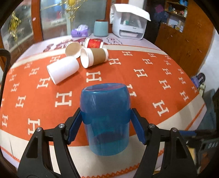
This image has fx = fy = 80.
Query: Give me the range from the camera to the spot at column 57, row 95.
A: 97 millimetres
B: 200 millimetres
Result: B
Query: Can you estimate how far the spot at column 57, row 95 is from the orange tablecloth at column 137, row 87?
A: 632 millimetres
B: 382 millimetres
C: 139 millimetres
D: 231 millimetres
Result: D
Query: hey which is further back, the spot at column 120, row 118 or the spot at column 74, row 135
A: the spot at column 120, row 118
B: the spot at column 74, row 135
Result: A
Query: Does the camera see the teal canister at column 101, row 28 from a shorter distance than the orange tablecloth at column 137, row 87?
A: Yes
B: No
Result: B
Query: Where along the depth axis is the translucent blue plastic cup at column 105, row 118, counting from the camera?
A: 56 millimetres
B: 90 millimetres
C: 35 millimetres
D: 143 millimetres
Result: B
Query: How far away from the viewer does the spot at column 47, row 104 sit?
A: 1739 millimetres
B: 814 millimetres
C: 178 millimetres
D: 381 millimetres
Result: C
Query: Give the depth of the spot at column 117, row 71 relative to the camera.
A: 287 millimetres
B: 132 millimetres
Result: A
